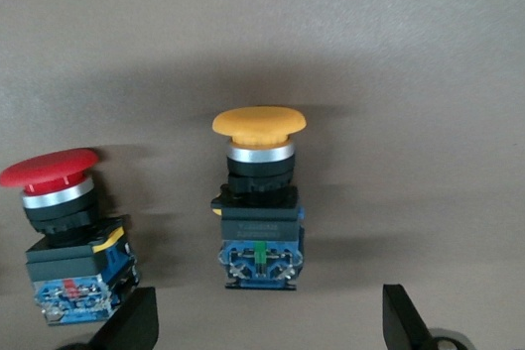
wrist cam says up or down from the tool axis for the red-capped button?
In the camera picture, the jaws need to travel toward the red-capped button by going up.
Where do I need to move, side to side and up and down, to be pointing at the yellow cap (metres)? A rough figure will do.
For the TCP to aim directly at the yellow cap, the required in-plane correction is 0.00 m left and 0.07 m up.
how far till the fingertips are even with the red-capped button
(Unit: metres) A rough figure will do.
The forward offset of the red-capped button from the gripper's fingertips along the gripper's axis is 0.01 m.
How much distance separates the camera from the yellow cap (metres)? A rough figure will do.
Seen from the camera, the yellow cap lies at a depth of 0.16 m.
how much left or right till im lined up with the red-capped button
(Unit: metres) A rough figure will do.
Measured sideways from the fingers, the position of the red-capped button is 0.10 m left.
